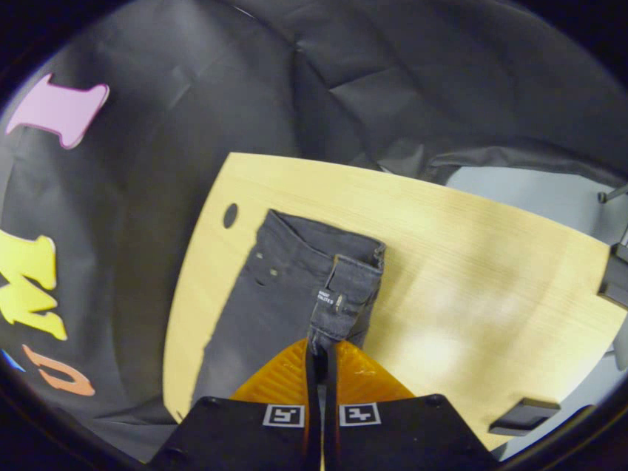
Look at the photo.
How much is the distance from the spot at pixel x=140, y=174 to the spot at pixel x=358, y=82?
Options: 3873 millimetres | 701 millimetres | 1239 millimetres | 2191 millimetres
701 millimetres
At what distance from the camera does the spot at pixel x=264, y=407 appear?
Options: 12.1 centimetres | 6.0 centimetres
6.0 centimetres
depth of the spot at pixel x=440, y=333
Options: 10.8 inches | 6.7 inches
6.7 inches
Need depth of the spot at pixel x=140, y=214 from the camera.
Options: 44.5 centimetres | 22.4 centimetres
44.5 centimetres
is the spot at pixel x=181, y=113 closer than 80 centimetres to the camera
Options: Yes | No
Yes
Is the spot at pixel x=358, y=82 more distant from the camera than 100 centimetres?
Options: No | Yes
No
